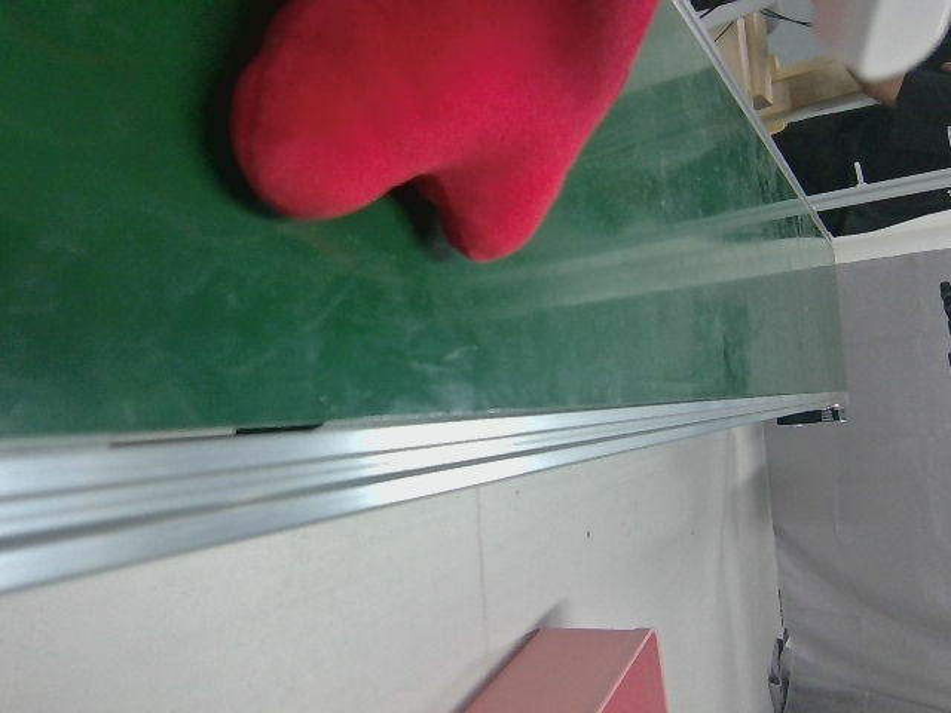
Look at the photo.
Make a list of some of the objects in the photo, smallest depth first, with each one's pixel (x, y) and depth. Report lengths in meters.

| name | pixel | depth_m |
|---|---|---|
| red plush toy | [486, 107] | 0.137 |
| pink box | [559, 670] | 0.534 |

